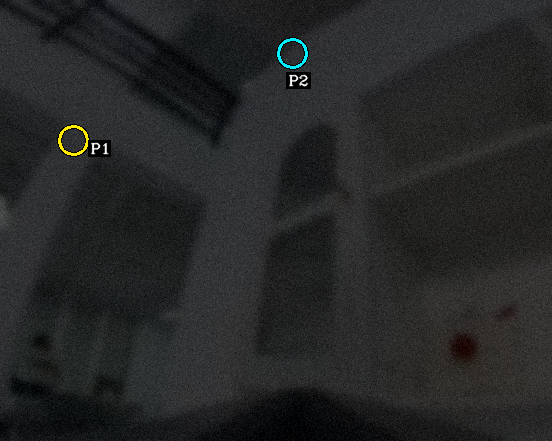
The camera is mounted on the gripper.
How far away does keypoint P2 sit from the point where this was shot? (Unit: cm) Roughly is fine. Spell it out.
two hundred eleven centimetres
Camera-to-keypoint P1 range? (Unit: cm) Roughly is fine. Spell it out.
one hundred thirty-six centimetres
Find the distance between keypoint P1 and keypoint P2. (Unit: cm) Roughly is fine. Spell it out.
one hundred seventy-one centimetres
